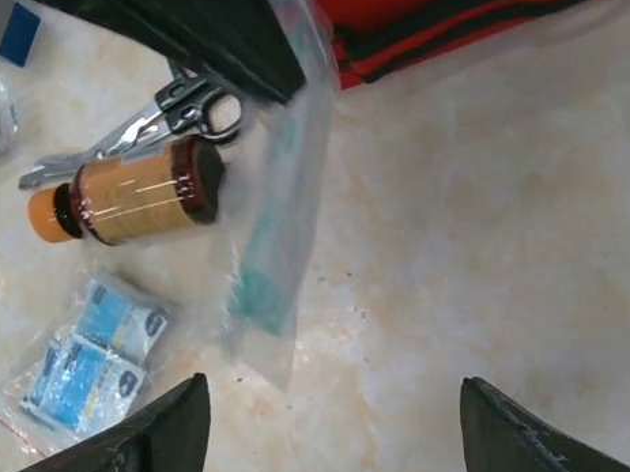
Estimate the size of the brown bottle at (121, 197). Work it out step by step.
True size ≈ 10.2 cm
Edges: (30, 219), (221, 175)
Size in pixels = √((221 − 30)² + (219 − 175)²) = 196 px
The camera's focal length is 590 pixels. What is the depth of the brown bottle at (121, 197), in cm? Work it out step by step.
Depth = focal length × true size ÷ size in pixels = 590 × 10.2 ÷ 196 = 30.7 cm
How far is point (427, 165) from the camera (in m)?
0.292
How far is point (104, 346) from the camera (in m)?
0.317
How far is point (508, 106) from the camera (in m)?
0.284
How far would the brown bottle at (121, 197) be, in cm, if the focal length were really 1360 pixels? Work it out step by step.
Depth = focal length × true size ÷ size in pixels = 1360 × 10.2 ÷ 196 = 70.8 cm
